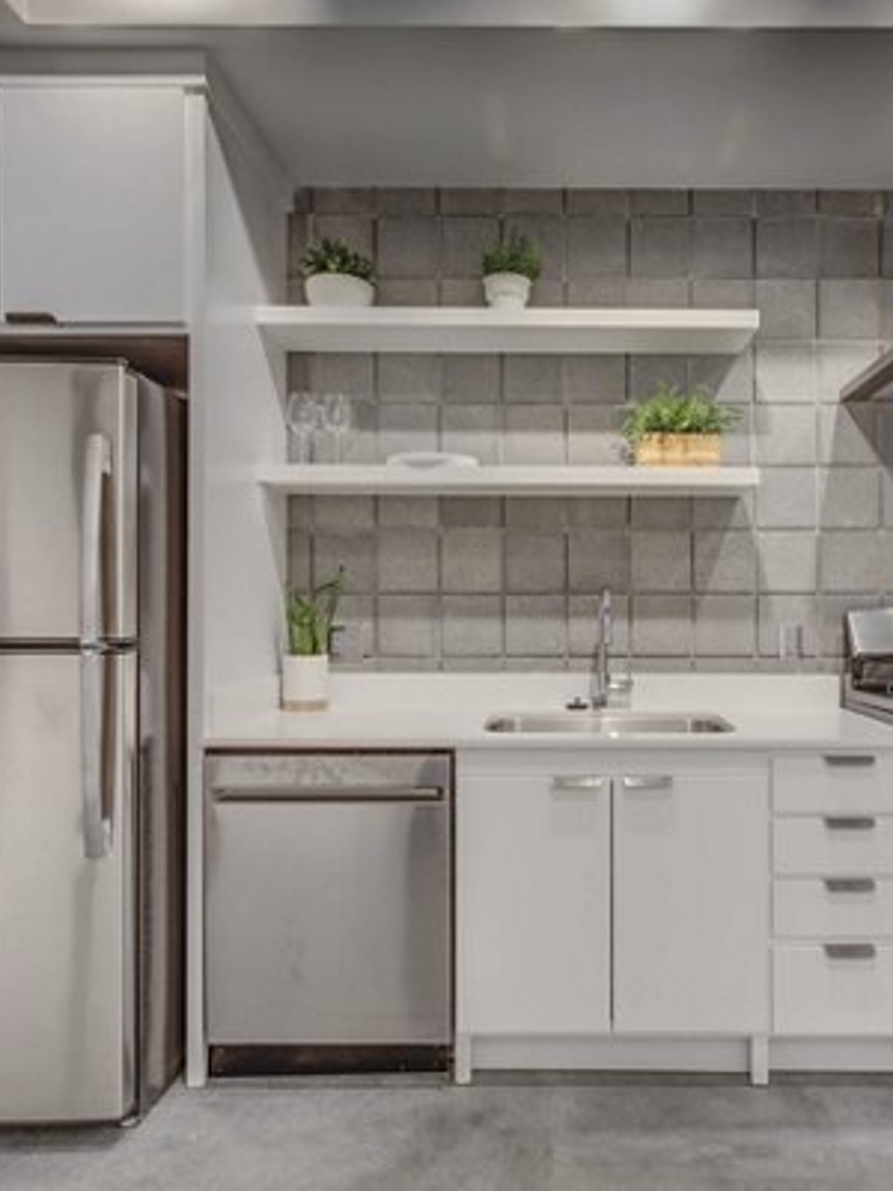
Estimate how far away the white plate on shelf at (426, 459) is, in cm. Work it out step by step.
Endpoints: (385, 461), (478, 461)
Real size ≈ 26.8 cm
Size in the image = 478 − 385 = 93 px
Focal length ≈ 1010 px
Depth = focal length × real size ÷ size in the image = 1010 × 26.8 ÷ 93 = 291.1 cm
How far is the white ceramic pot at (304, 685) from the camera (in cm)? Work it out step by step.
Endpoints: (304, 654), (304, 711)
Real size ≈ 16.5 cm
Size in the image = 711 − 654 = 57 px
Depth = focal length × real size ÷ size in the image = 1010 × 16.5 ÷ 57 = 292.4 cm
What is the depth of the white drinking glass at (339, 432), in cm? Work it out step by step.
Endpoints: (338, 393), (334, 463)
Real size ≈ 20.7 cm
Size in the image = √((338 − 334)² + (463 − 393)²) = 70 px
Depth = focal length × real size ÷ size in the image = 1010 × 20.7 ÷ 70 = 298.7 cm
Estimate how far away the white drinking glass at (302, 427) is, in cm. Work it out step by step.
Endpoints: (302, 391), (302, 463)
Real size ≈ 21.3 cm
Size in the image = 463 − 391 = 72 px
Depth = focal length × real size ÷ size in the image = 1010 × 21.3 ÷ 72 = 298.8 cm
